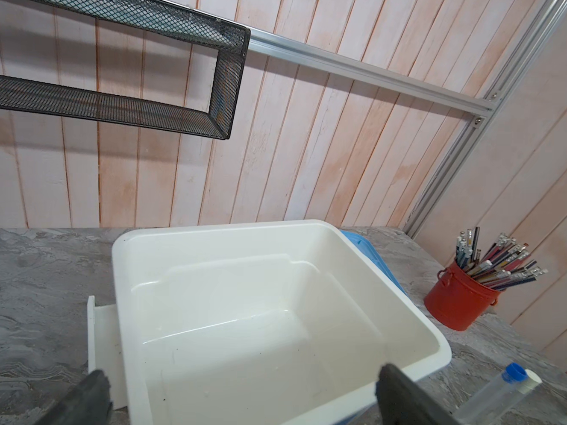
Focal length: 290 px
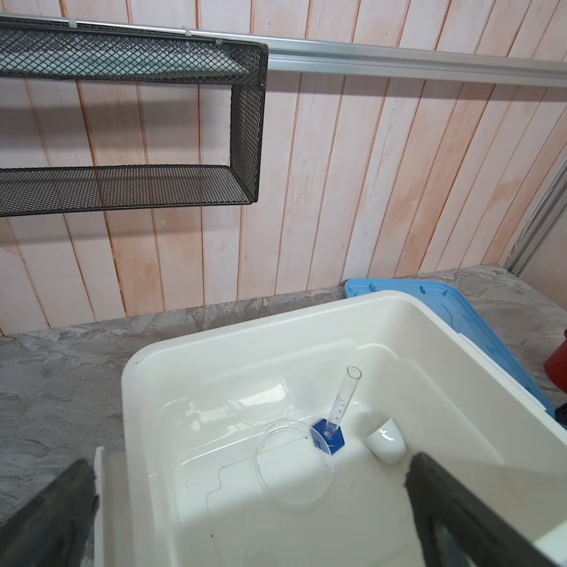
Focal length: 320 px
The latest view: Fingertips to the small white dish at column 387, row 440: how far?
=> about 356 millimetres
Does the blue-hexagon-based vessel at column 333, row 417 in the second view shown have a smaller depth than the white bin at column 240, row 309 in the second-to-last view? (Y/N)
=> Y
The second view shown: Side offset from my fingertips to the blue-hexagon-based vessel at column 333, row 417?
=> right: 104 millimetres
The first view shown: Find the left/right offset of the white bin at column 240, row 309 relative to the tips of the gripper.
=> right: 1 millimetre
